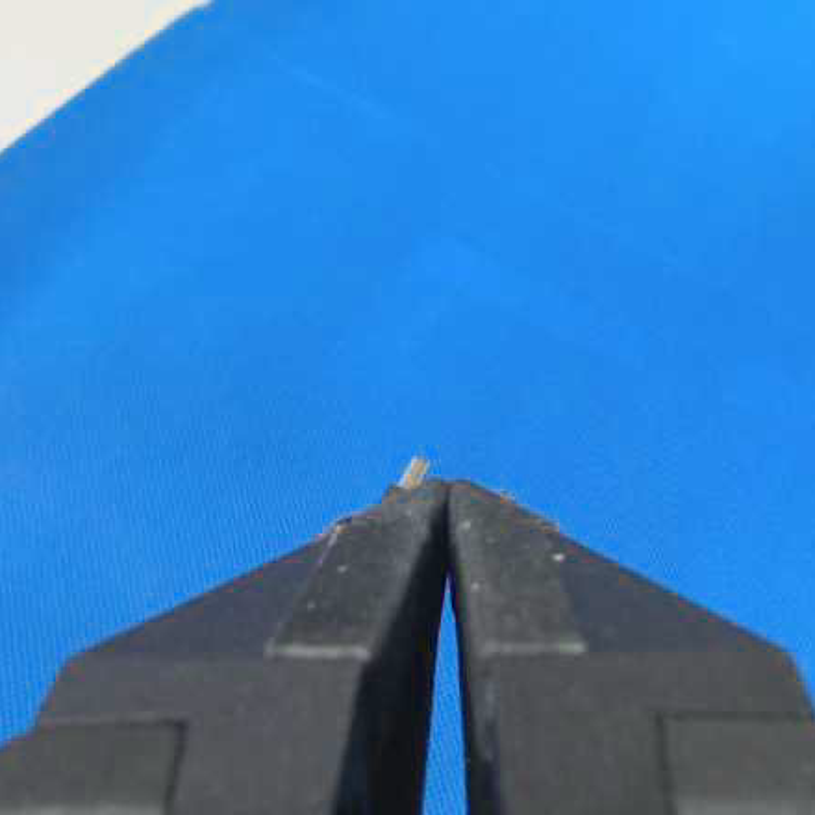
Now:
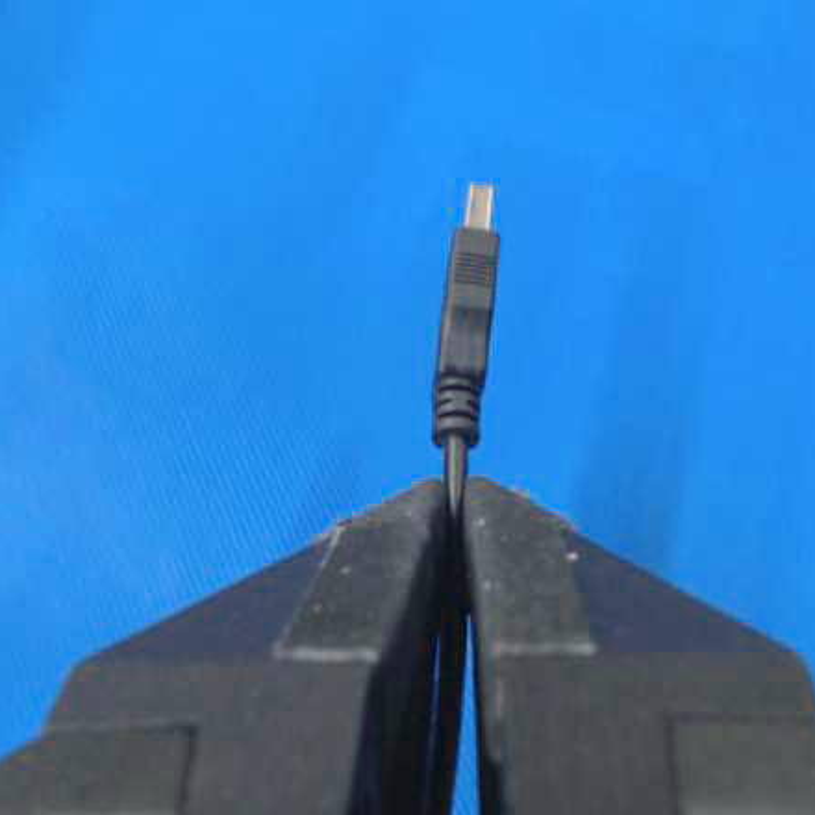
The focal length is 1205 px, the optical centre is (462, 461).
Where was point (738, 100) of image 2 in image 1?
[679, 323]
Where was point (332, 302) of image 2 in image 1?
[325, 407]
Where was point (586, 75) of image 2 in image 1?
[563, 276]
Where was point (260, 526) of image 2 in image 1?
[230, 568]
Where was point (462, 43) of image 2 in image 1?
[470, 228]
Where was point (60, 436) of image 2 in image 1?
[85, 462]
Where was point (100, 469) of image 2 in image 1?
[113, 495]
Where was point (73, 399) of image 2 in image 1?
[101, 436]
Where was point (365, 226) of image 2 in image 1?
[364, 354]
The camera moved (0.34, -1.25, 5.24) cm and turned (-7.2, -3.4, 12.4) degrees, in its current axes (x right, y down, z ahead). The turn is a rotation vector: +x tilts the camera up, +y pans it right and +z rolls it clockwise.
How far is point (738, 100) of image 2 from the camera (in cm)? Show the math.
Match in image 1: (679, 323)
Lens distortion: small
Corrected for the turn = (679, 323) rotated by (7.2, 3.4, -12.4) degrees = (707, 112)
Shift in x = 707 − 738 = -31 px
Pixels from centre = 707 − 462 = 245 px
Depth = (focal length × move right − pixels from centre × move ahead) ÷ shift = (1205 × 0.34 − 245 × 5.24) ÷ (-31) = (409.7 − 1283.8) ÷ (-31) = -874.1 ÷ (-31) = 28.2 cm
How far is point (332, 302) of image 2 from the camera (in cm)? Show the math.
Match in image 1: (325, 407)
Lens distortion: small
Corrected for the turn = (325, 407) rotated by (7.2, 3.4, -12.4) degrees = (370, 279)
Shift in x = 370 − 332 = 38 px
Pixels from centre = 370 − 462 = -92 px
Depth = (focal length × move right − pixels from centre × move ahead) ÷ shift = (1205 × 0.34 − (-92) × 5.24) ÷ 38 = (409.7 − (-482.08)) ÷ 38 = 891.78 ÷ 38 = 23.5 cm
